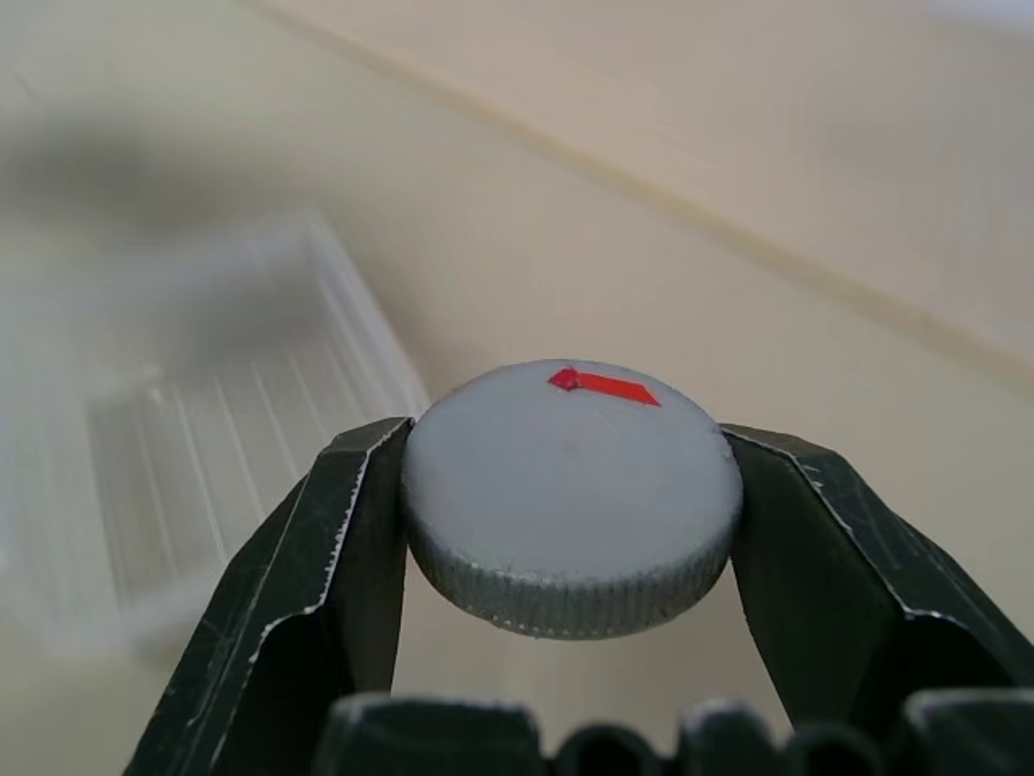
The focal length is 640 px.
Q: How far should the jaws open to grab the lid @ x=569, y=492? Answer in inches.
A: around 1.8 inches
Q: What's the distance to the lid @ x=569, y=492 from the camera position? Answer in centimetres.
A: around 8.3 centimetres
